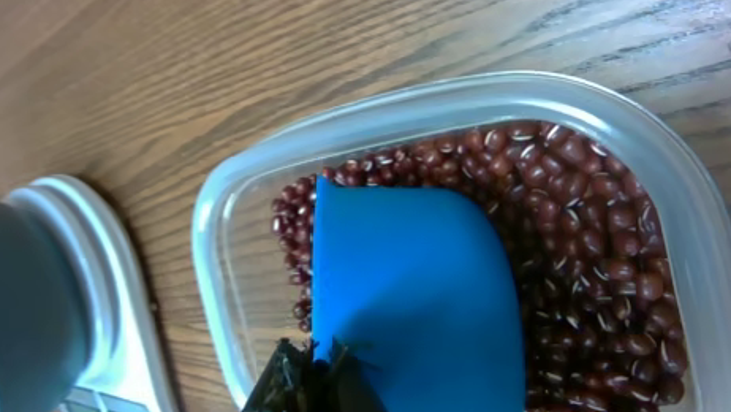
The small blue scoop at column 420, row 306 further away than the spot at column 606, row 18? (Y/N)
N.
